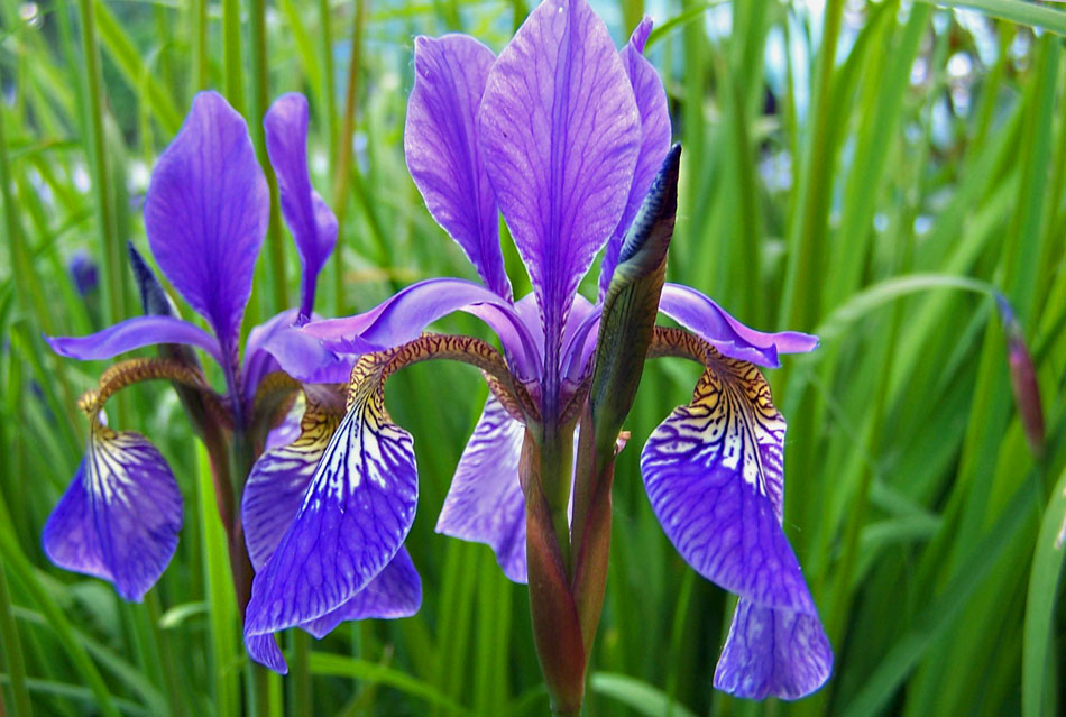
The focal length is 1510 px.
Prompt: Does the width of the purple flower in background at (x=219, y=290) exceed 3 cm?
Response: Yes

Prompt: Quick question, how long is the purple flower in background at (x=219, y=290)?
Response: About 9.5 cm

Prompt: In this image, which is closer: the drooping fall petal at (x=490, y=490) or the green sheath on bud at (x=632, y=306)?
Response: The green sheath on bud

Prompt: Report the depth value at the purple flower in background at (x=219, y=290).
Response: About 28.5 cm

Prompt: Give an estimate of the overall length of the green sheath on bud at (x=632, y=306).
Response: About 4.6 cm

